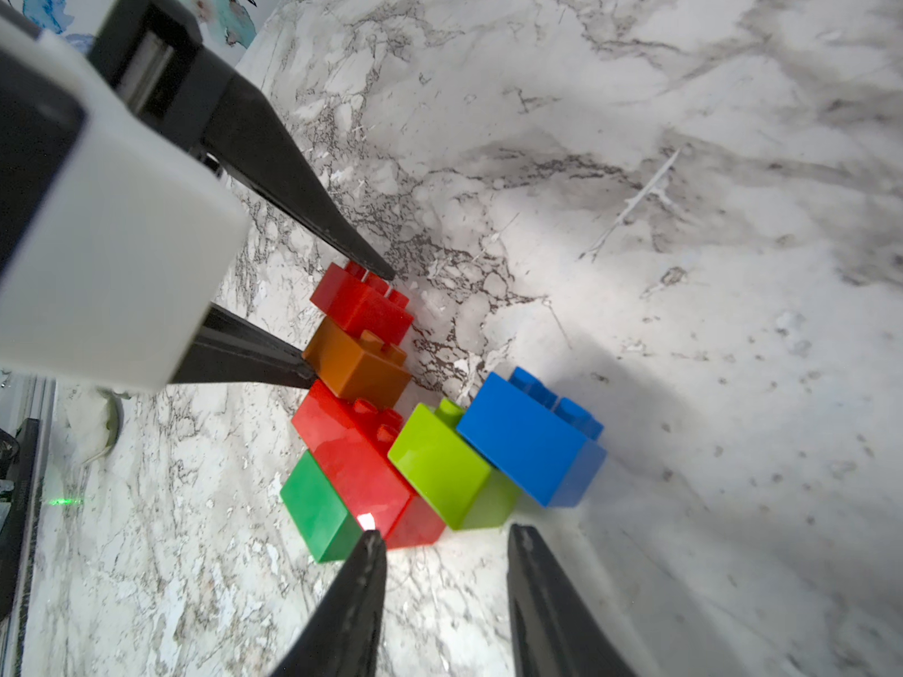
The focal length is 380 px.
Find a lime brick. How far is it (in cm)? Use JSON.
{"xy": [463, 487], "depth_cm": 9.8}
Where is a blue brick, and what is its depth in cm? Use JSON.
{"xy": [531, 431], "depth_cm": 9.3}
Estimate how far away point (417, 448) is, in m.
0.11
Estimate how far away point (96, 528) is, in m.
0.28
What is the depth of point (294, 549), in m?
0.17
